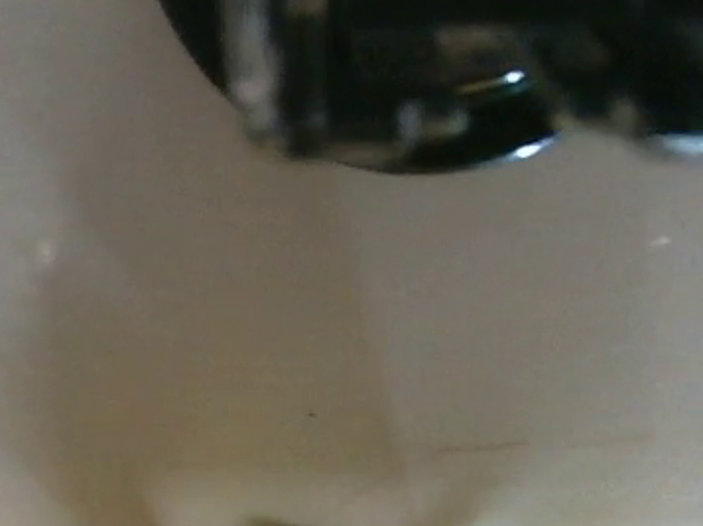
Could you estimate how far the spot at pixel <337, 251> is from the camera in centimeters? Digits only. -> 7
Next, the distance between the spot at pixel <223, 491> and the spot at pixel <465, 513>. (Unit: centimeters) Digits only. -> 3
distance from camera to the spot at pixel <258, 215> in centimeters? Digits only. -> 6
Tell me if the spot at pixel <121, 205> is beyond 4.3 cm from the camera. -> yes
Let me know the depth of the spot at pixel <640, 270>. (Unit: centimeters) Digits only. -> 7
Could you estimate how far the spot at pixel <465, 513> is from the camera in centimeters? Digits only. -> 8
